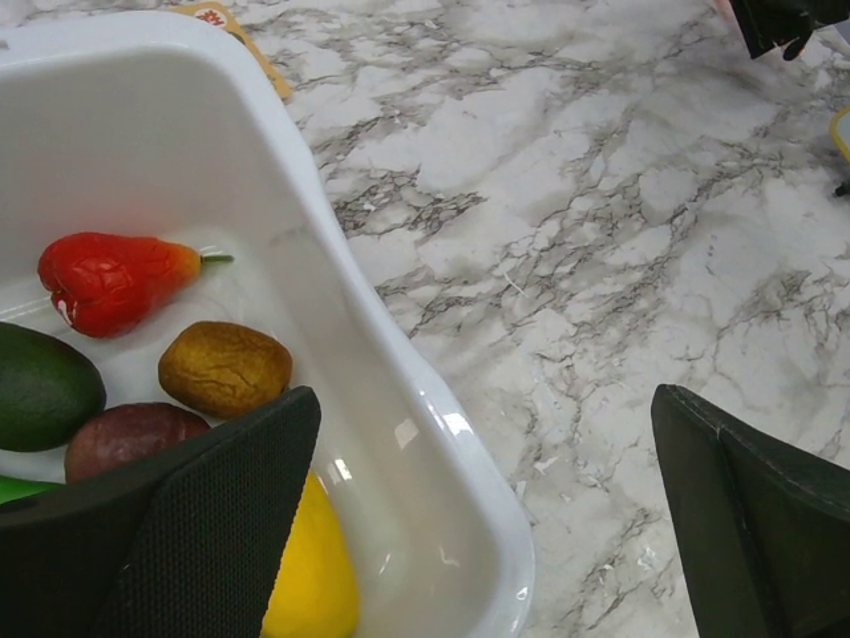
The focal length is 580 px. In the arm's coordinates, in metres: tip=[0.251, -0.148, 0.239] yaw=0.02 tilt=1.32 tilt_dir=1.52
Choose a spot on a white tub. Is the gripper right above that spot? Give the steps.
White tub: at (383, 386)
Going straight down, the gripper lands at: (418, 483)
Offset right in the image ~ -0.020 m
Offset up in the image ~ 0.038 m
Image right, in the arm's axes = (cos(yaw), sin(yaw)) = (cos(0.02), sin(0.02)) = (1.000, 0.020)
Image up, in the arm's axes = (-sin(yaw), cos(yaw)) = (-0.020, 1.000)
Move = offset right * image right + offset up * image up = -0.020 * (1.000, 0.020) + 0.038 * (-0.020, 1.000) = (-0.021, 0.038) m
New position = tip + move = (0.251, -0.148) + (-0.021, 0.038) = (0.230, -0.110) m
Length of the move = sqrt((-0.021)**2 + 0.038**2) = 0.043 m
Lined up (within 0.02 m)? 0.043 >= 0.02, so no
